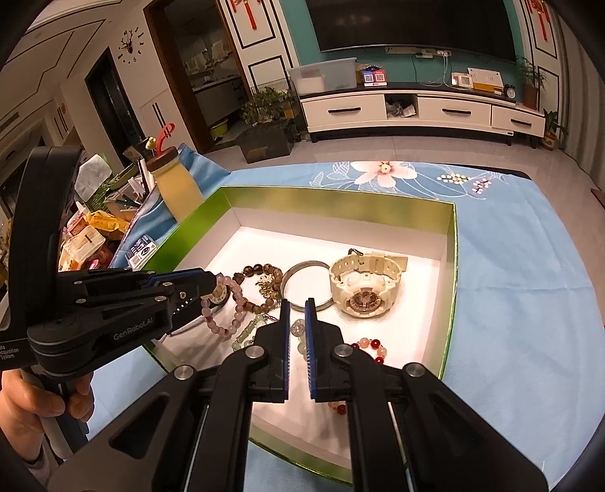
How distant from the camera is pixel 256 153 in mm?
1695

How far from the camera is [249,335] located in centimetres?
20.6

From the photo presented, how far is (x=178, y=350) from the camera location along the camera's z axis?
21.0cm

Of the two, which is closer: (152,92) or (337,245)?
(337,245)

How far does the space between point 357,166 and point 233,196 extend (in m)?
0.22

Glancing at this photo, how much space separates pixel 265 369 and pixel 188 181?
14.98 inches

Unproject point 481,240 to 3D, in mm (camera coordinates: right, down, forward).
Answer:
(212, -6, 209)

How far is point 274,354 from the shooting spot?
0.08m

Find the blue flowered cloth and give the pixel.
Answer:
[510, 265]

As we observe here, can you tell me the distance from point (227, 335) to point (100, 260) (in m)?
0.37

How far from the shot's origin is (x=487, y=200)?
0.25 meters

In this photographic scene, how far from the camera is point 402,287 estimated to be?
7.94 inches

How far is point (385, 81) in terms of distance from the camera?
4.070 feet

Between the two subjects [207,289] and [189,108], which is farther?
[189,108]

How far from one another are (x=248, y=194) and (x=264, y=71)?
1941mm

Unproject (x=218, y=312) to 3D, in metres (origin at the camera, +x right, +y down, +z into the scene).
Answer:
(-0.088, 0.072, 0.236)

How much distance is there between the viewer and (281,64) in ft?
4.91

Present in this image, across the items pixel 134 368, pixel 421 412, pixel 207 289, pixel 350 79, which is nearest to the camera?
pixel 421 412
